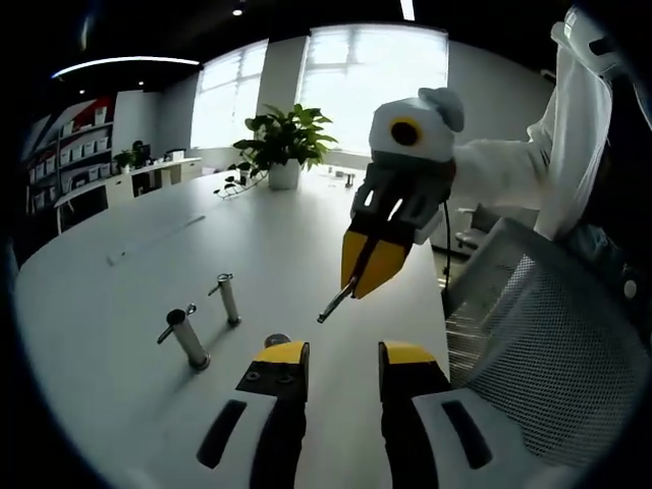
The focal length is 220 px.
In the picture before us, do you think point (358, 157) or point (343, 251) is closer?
point (343, 251)

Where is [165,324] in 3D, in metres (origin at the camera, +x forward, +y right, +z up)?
(0.186, -0.211, -0.092)

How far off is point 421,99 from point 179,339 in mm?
299

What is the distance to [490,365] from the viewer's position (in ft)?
0.638

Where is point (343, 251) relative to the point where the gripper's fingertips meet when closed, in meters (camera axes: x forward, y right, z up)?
(0.053, 0.000, 0.057)

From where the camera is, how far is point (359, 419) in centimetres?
14.2

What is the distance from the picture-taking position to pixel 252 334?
0.694 feet

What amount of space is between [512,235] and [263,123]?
84.5 cm

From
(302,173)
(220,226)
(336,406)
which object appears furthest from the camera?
(302,173)

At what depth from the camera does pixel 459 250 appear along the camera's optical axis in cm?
224.1

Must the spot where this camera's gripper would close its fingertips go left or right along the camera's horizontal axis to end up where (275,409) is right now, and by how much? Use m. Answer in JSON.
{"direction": "left", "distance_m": 0.024}

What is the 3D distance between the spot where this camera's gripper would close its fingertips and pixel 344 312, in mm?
153

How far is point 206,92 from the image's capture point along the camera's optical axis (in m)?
2.602

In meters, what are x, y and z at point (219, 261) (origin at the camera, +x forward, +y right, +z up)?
(0.326, -0.204, -0.021)

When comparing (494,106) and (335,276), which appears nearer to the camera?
(335,276)

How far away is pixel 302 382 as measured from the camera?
72mm

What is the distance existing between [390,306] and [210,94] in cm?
437.9

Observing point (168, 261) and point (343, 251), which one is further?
point (168, 261)

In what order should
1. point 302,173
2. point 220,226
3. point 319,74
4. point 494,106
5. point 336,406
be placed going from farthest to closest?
point 319,74 → point 494,106 → point 302,173 → point 220,226 → point 336,406

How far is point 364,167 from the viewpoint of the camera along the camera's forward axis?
2349 millimetres

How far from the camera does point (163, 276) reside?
259 millimetres

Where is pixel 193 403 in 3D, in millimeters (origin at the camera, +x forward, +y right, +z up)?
(119, -130, -137)

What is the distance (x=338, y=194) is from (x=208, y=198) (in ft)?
1.668

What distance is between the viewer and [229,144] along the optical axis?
9.411ft

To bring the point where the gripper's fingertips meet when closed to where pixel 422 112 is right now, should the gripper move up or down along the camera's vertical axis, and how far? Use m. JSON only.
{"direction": "up", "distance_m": 0.165}

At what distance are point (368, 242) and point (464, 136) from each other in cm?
245.1

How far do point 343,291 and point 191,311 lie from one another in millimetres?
135
